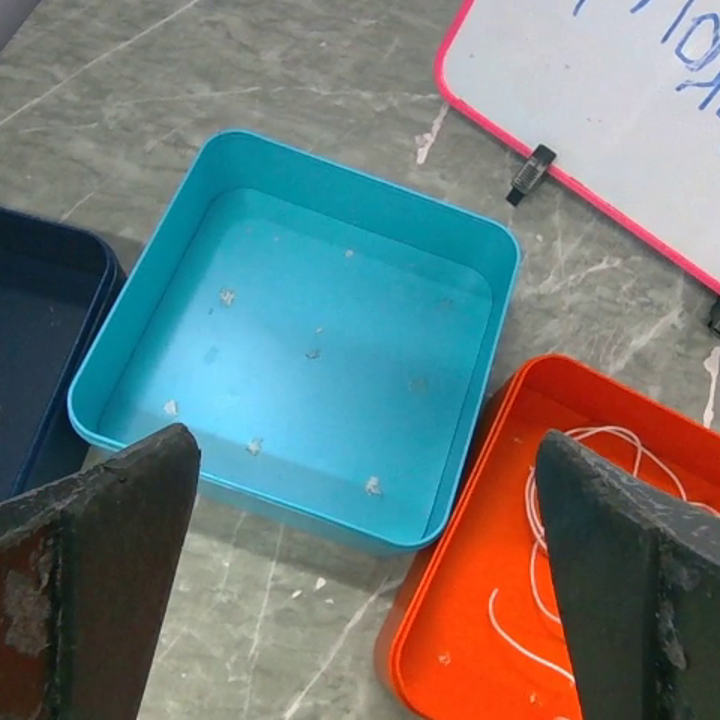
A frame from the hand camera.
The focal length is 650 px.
If I add a logo on one half, which half makes it overlap the part of the orange tray near (x=477, y=602), left or right?
Answer:
right
Splitting the photo down the middle, which half would be safe to throw away if the part of the orange tray near (x=477, y=602) is needed, right or left?
Answer:
left
